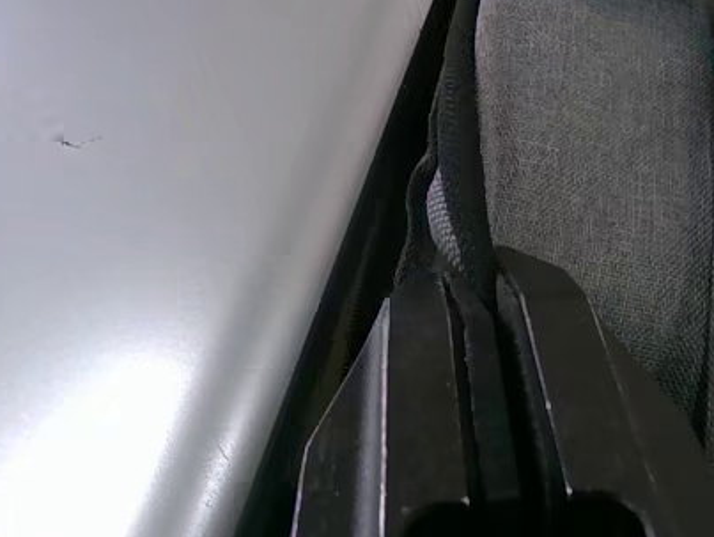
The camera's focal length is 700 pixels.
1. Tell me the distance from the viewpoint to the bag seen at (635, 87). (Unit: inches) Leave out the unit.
4
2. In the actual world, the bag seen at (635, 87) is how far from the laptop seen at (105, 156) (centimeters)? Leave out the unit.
9
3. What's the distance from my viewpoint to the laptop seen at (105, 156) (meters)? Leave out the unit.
0.11
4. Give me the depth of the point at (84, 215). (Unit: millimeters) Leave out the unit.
107
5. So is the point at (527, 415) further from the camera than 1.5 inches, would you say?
yes
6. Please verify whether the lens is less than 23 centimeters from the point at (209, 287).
yes
